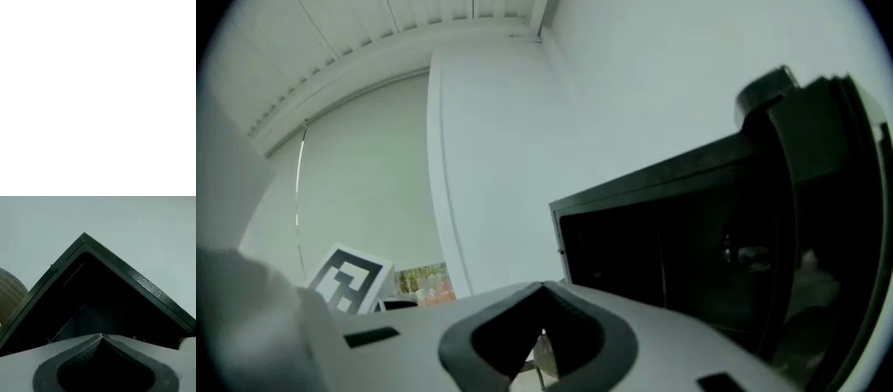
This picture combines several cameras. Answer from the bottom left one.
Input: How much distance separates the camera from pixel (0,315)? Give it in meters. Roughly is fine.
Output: I'd say 0.65m.
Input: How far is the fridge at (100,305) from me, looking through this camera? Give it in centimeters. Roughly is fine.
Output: Looks like 54cm.
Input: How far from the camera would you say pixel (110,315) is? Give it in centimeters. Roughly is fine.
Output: 53cm.
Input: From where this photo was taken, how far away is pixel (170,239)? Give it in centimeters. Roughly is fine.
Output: 79cm, roughly.
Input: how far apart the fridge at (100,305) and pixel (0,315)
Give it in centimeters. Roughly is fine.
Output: It's about 64cm.
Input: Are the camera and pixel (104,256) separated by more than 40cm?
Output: no
